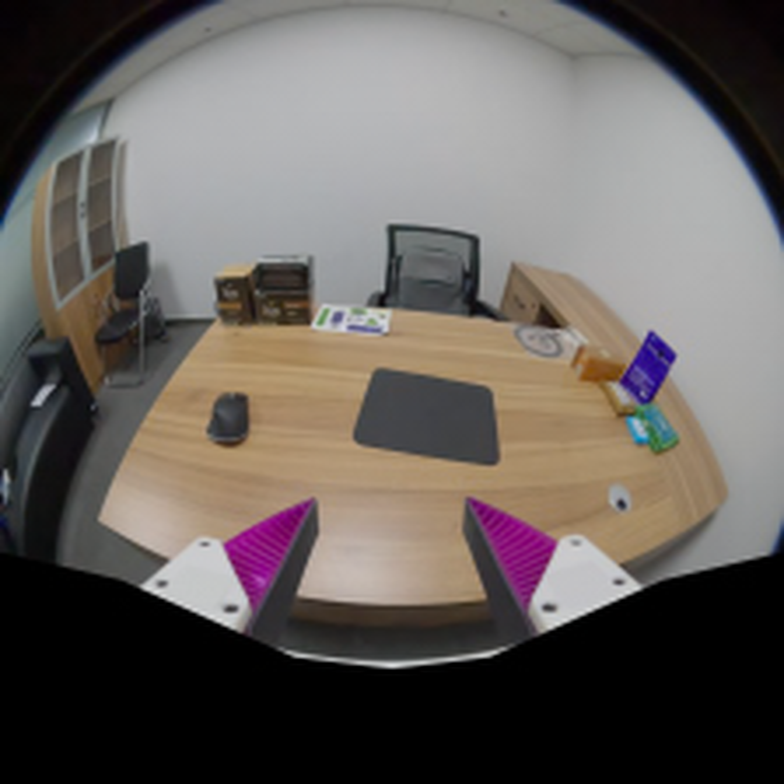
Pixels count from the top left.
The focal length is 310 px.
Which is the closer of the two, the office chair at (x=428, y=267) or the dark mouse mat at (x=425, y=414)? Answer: The dark mouse mat.
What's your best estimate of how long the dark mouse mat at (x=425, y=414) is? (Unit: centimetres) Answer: 25.8 cm.
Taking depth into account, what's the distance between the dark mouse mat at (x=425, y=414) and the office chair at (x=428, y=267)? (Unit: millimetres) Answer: 803 mm.
